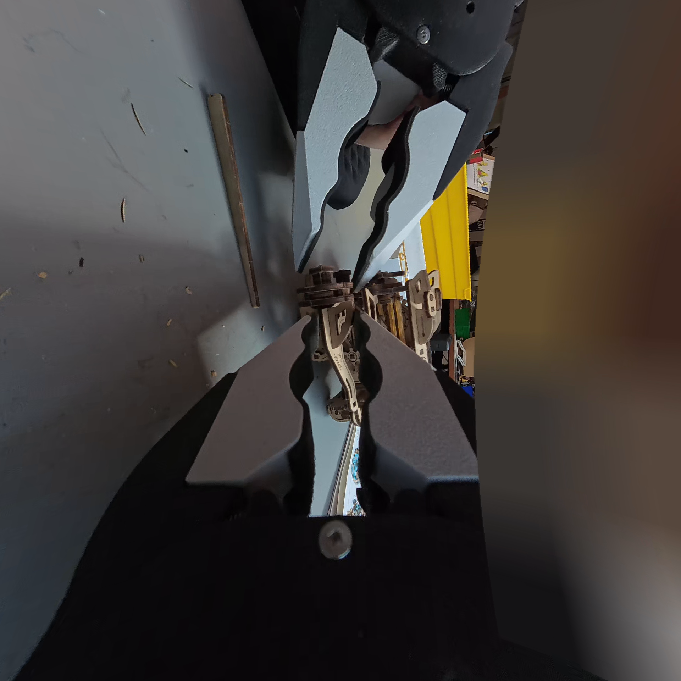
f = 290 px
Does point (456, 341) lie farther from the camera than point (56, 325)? Yes.
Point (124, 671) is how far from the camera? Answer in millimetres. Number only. 37
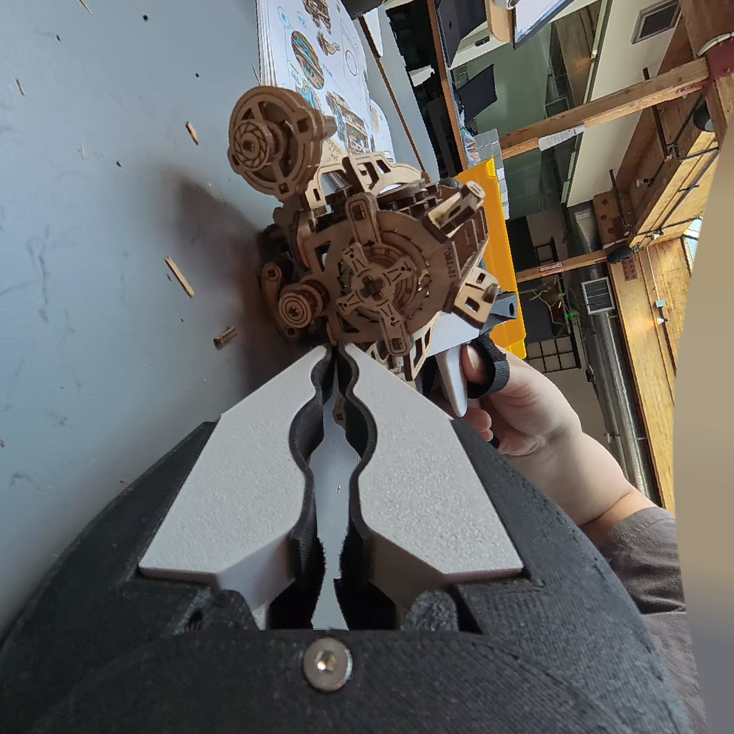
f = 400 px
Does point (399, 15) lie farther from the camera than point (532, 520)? Yes.
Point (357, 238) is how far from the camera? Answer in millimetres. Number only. 128
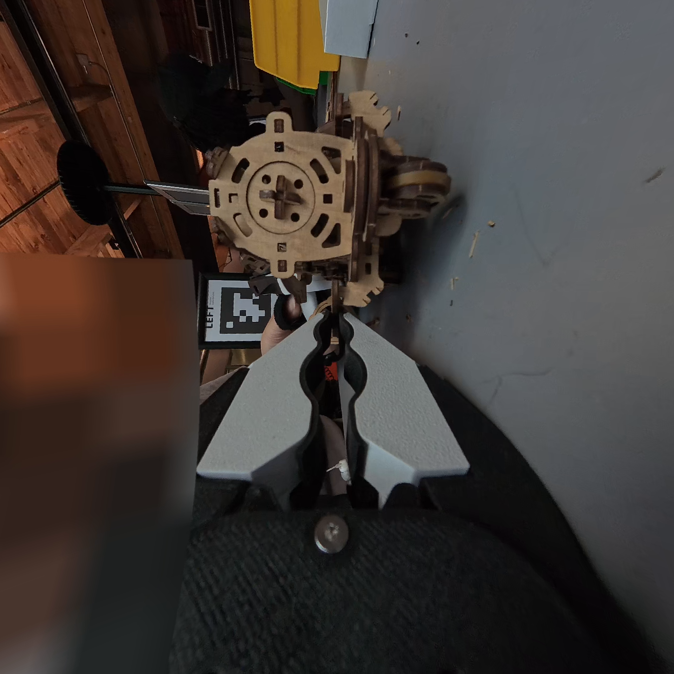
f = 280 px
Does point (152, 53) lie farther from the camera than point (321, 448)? Yes.
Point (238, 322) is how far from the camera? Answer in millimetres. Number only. 871
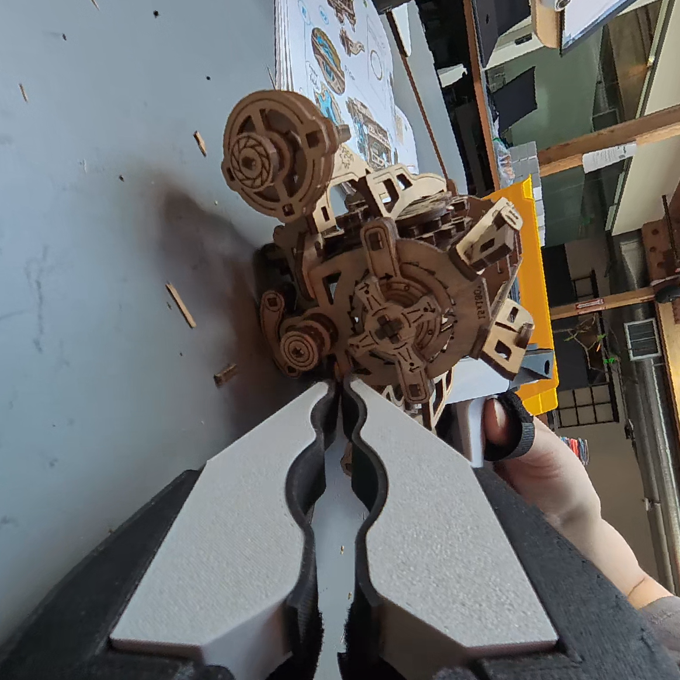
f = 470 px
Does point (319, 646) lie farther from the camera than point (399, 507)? Yes.
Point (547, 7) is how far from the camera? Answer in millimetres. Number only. 473
